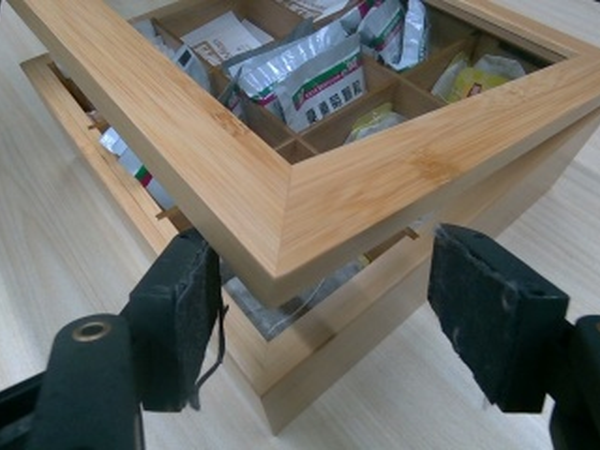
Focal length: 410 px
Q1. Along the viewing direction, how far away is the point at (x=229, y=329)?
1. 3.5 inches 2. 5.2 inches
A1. 2

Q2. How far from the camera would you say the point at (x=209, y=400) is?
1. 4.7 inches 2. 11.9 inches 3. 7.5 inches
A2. 3

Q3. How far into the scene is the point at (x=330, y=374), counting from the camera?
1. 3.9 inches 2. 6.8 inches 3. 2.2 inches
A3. 2

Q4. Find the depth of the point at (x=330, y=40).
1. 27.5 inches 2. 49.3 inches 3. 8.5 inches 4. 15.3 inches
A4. 3

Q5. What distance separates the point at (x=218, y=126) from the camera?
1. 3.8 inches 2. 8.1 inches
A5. 1

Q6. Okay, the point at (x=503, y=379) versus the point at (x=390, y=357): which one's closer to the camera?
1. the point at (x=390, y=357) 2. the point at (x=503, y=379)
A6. 2

